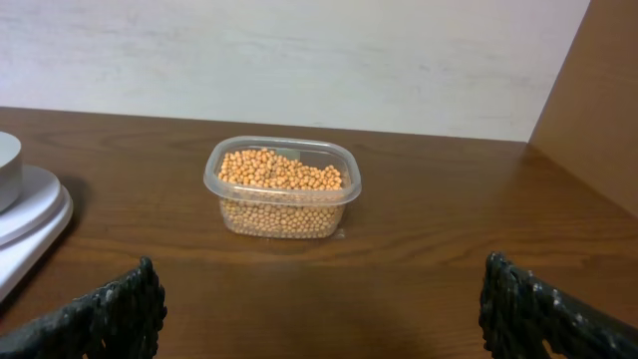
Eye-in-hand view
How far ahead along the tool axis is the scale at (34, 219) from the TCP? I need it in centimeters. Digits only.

17.1

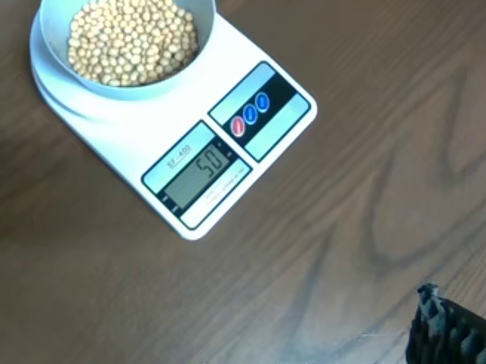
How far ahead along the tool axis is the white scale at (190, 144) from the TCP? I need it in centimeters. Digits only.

26.0

